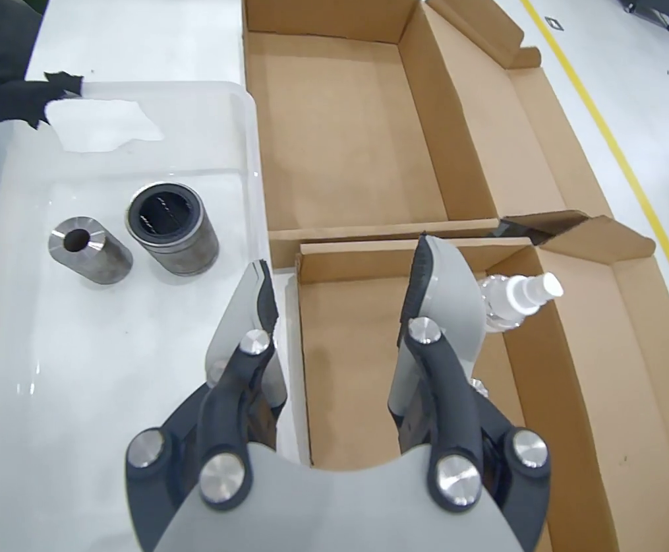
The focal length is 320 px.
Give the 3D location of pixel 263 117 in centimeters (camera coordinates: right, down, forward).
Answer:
(-8.0, -17.4, 34.1)

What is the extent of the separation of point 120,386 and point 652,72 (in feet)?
10.558

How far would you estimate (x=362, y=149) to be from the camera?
350mm

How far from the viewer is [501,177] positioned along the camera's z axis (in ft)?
0.994

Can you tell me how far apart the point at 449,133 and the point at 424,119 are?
0.057m

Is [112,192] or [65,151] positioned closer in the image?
[65,151]

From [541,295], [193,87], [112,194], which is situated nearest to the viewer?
[541,295]

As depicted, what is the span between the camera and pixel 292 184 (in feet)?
1.058

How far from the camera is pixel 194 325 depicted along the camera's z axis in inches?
10.80

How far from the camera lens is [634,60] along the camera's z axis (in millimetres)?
1821

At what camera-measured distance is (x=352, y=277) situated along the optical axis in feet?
0.972

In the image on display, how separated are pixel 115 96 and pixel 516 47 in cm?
52.6

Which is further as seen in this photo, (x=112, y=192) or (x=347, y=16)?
(x=347, y=16)

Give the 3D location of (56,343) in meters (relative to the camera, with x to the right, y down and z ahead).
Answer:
(-0.219, 0.053, 0.254)

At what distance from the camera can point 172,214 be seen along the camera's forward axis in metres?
0.249

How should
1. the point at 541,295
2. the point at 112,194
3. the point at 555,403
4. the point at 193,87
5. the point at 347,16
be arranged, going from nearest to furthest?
the point at 541,295, the point at 193,87, the point at 555,403, the point at 112,194, the point at 347,16

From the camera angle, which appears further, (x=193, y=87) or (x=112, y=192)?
(x=112, y=192)

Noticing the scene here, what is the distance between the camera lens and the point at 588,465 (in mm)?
229

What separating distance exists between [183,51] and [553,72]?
6.664 feet

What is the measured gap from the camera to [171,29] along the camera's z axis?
1.196 ft

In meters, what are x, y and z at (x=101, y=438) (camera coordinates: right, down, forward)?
(-0.174, 0.121, 0.241)

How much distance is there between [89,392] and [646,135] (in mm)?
2515

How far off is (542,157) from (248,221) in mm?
405
